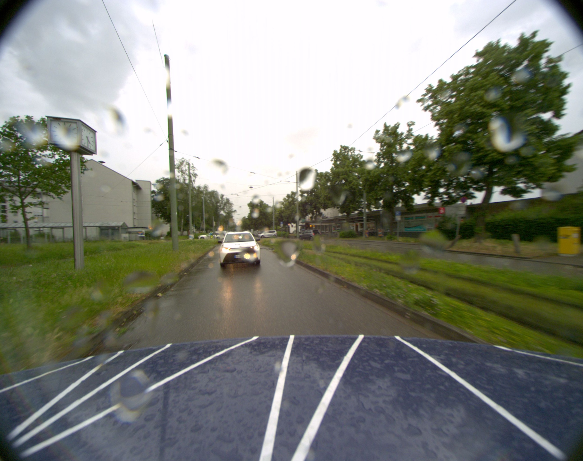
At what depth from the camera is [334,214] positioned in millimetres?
44458

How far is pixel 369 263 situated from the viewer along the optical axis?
28.5 feet

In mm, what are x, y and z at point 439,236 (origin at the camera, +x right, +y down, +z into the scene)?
(14948, 415, 20896)

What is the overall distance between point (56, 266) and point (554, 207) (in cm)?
2824

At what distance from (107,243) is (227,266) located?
67.4 feet

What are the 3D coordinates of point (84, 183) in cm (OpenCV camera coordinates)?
(-3659, -873, 3604)

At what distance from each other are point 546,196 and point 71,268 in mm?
30719

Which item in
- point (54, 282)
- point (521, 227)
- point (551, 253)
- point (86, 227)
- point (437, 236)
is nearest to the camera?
point (54, 282)

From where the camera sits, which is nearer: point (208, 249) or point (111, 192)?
point (208, 249)

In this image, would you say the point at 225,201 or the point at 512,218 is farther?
the point at 225,201

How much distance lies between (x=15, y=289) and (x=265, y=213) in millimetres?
69589

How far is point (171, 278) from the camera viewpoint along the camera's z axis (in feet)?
23.1

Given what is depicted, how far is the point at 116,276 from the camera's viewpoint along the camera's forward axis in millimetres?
5806

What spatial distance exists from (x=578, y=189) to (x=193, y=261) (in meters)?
27.6

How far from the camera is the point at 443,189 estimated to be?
55.9 feet

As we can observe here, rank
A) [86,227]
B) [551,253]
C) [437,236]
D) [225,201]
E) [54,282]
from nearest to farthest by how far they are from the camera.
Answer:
[54,282] < [551,253] < [437,236] < [86,227] < [225,201]

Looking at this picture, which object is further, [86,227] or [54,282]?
[86,227]

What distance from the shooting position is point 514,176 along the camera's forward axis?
11189 mm

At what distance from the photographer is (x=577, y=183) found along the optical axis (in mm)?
15492

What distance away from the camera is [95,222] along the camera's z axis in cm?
3159

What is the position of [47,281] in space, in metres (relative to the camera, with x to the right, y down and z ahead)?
(-6.07, 1.21, 5.07)

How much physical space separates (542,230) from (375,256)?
43.9 ft

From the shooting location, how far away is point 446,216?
20667 mm
